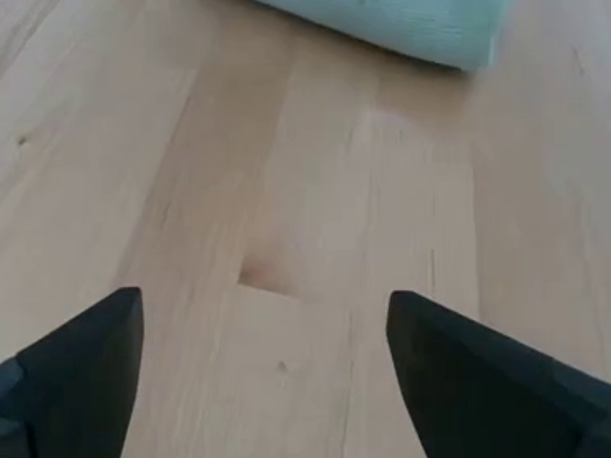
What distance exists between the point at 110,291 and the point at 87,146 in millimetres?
78

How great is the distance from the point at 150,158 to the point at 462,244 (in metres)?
0.14

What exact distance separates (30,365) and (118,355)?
0.02 metres

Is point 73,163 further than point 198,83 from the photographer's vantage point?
No

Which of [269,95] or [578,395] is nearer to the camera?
[578,395]

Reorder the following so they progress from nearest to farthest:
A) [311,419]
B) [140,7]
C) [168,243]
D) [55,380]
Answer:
[55,380] → [311,419] → [168,243] → [140,7]

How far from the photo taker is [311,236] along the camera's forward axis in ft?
0.76

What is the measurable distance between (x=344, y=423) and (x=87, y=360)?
13.4cm

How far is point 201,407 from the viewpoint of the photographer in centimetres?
18.0

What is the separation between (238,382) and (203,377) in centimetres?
1.2

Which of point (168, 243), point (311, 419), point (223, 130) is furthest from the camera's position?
point (223, 130)

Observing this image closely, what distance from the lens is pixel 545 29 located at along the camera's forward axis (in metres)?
0.36

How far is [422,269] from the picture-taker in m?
0.23

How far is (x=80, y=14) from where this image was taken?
0.29 meters

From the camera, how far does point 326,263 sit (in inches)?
8.86

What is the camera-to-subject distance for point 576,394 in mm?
72

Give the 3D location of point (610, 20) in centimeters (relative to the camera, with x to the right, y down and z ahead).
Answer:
(19.3, -13.4, 37.8)

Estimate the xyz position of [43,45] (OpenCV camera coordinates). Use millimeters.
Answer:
(-140, -99, 271)

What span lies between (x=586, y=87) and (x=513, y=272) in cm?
15.0

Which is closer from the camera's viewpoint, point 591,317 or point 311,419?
point 311,419

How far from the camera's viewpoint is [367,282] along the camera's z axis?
8.78 inches

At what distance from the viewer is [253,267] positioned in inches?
8.51

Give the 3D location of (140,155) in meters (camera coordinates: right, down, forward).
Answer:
(-0.076, -0.034, 0.239)
